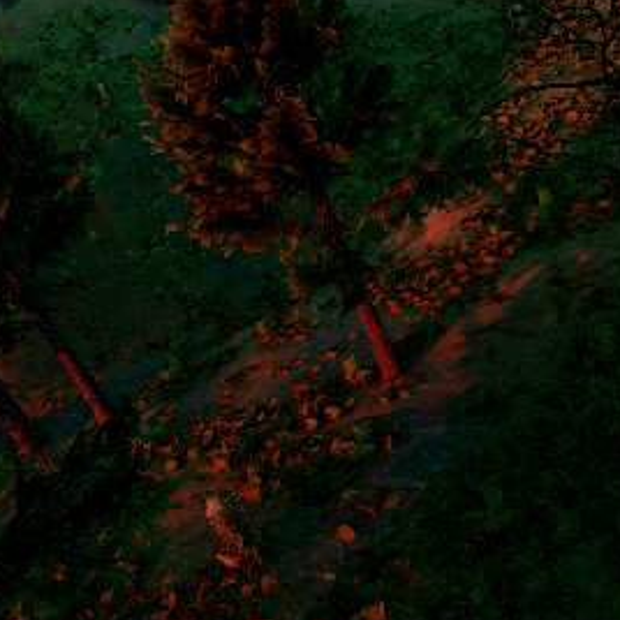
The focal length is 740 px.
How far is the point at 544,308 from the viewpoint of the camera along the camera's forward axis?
941 cm

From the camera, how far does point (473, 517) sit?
18.6 feet

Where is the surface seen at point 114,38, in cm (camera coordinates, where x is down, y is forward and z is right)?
(-989, 3111, -756)

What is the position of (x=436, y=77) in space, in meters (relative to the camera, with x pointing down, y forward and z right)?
(-5.16, 19.29, 2.94)

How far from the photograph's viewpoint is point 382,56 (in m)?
20.4

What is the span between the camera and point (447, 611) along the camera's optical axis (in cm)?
495

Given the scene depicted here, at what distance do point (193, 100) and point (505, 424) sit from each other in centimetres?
469

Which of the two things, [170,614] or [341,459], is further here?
[341,459]

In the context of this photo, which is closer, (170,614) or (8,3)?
(170,614)

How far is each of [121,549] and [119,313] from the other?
10654 mm

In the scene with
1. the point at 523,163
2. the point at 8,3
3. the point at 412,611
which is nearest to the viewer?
the point at 412,611

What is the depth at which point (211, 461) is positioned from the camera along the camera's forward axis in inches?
381

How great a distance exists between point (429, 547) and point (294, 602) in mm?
1233

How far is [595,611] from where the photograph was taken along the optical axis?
472cm

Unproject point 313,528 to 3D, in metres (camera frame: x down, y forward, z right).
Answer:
(2.14, 6.88, 0.04)

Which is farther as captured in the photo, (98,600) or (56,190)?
(56,190)

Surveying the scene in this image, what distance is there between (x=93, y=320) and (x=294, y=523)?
12.3m

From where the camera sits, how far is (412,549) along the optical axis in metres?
5.87

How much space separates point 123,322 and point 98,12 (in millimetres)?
19482

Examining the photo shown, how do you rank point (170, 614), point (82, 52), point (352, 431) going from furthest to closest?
point (82, 52), point (352, 431), point (170, 614)

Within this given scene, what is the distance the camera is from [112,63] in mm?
20844

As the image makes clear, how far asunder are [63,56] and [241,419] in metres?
24.7

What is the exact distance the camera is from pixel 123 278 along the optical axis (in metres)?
18.5
